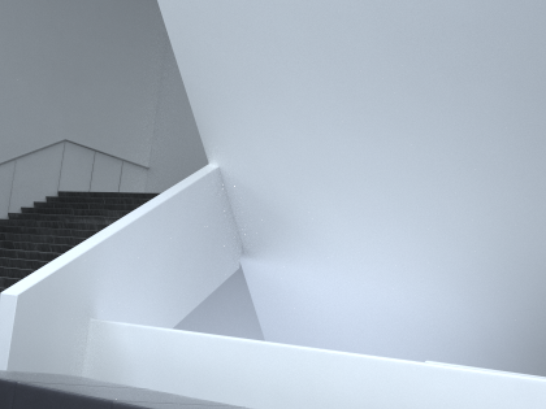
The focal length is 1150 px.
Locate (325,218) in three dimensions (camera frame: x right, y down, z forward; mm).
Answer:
(783, 212, 17122)

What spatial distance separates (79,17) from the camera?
24591 millimetres

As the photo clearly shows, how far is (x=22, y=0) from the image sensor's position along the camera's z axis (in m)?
22.9

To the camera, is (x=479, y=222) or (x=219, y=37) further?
(x=219, y=37)

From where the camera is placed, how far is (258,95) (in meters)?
16.0

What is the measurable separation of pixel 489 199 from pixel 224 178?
5791 millimetres

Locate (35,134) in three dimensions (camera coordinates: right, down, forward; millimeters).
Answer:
(-4825, -1428, 23498)

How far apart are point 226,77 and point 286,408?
5.75m

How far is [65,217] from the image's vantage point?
21669 mm

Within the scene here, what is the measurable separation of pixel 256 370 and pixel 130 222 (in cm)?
372

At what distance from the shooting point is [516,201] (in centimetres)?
1355

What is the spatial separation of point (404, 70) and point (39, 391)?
627 centimetres

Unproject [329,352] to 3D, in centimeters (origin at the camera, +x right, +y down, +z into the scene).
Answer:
(59, 153, 1193)

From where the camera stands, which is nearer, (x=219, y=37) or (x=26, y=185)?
(x=219, y=37)

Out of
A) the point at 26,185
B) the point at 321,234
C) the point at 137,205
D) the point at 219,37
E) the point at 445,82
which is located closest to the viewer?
the point at 445,82

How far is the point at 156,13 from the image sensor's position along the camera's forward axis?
27288 millimetres

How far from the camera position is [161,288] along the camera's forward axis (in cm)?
1664

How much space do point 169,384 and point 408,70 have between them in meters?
4.57

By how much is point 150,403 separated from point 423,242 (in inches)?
303

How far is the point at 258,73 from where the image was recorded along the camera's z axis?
15.6m

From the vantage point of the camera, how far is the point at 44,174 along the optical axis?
2386 cm

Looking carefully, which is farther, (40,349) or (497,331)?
(497,331)

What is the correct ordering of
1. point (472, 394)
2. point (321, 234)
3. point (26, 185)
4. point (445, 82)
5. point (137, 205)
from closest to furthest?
point (472, 394) < point (445, 82) < point (321, 234) < point (137, 205) < point (26, 185)
